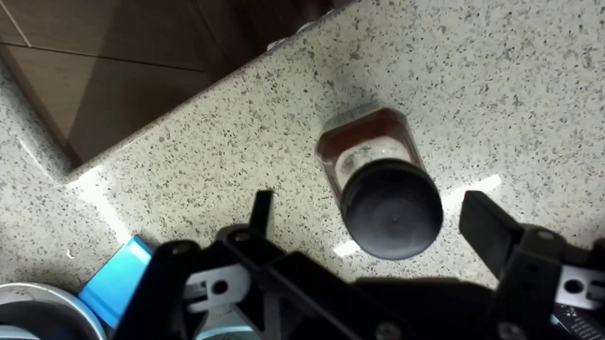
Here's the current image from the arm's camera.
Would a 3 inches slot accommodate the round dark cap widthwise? Yes
